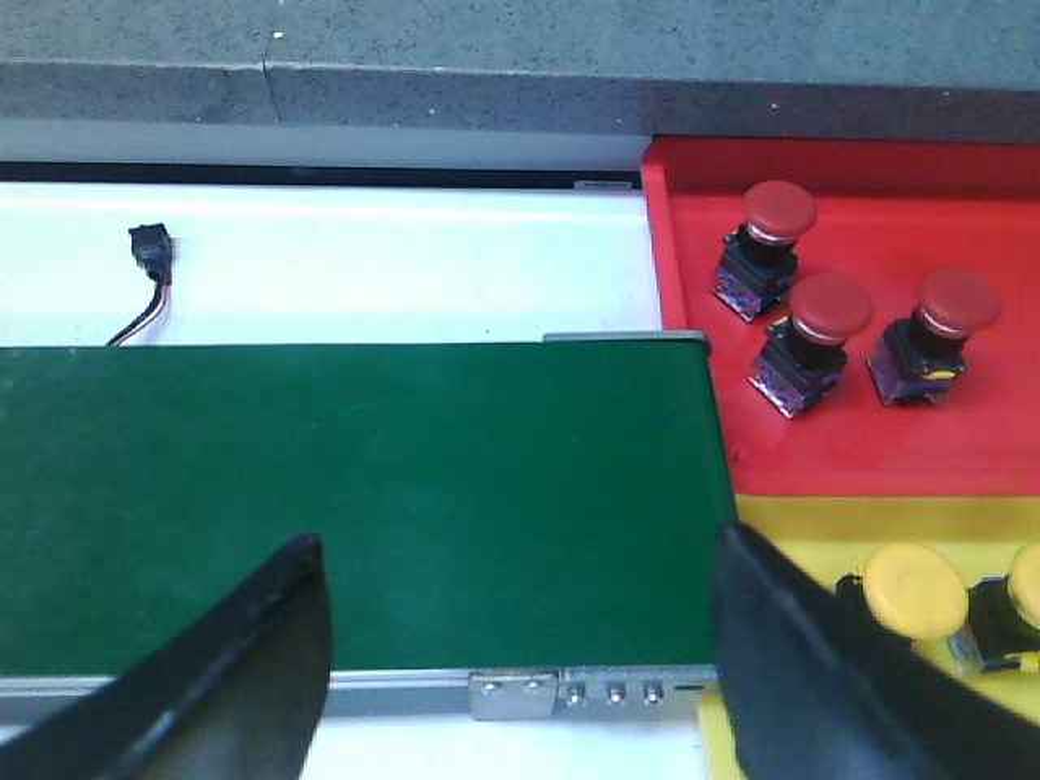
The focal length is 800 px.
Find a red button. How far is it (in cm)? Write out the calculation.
Position in the image: (959, 299)
Endpoints: (920, 303), (1001, 303)
Span in the image = 1001 - 920 = 81 px
Real span ≈ 3.6 cm
Depth = focal length * real span / span in the image = 800 * 3.6 / 81 = 35.6 cm
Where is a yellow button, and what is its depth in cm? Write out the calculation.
Position in the image: (915, 592)
Endpoints: (865, 591), (966, 591)
Span in the image = 966 - 865 = 101 px
Real span ≈ 3.6 cm
Depth = focal length * real span / span in the image = 800 * 3.6 / 101 = 28.5 cm
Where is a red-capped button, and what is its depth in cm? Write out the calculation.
Position in the image: (777, 207)
Endpoints: (745, 211), (816, 211)
Span in the image = 816 - 745 = 71 px
Real span ≈ 3.5 cm
Depth = focal length * real span / span in the image = 800 * 3.5 / 71 = 39.4 cm
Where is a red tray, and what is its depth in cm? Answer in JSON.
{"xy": [907, 210], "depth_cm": 51.5}
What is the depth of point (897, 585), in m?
0.30
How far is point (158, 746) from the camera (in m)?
0.07
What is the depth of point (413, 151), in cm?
50.7
